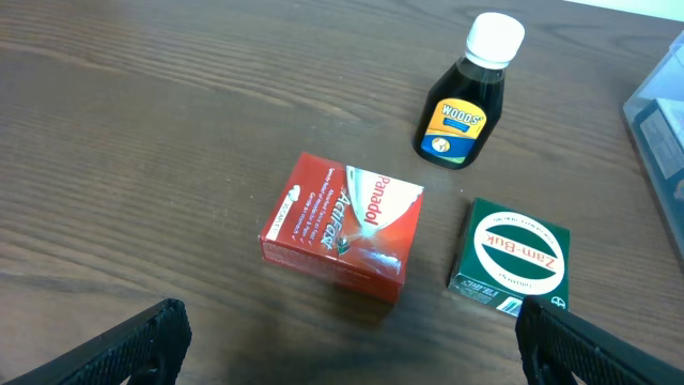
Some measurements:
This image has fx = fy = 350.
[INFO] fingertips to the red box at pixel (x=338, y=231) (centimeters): 11.0
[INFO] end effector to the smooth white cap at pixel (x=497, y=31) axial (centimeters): 15.4
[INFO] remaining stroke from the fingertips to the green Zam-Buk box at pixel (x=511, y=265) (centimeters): 9.7
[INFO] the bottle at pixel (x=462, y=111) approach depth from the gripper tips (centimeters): 16.8
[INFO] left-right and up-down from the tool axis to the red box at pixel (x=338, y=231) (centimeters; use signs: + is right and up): (-0.3, -3.8)
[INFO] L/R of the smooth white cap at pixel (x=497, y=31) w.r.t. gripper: right
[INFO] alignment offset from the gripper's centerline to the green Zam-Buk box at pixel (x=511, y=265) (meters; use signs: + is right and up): (0.101, -0.058)
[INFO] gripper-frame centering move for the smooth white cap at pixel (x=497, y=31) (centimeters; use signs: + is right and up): (9.0, 6.8)
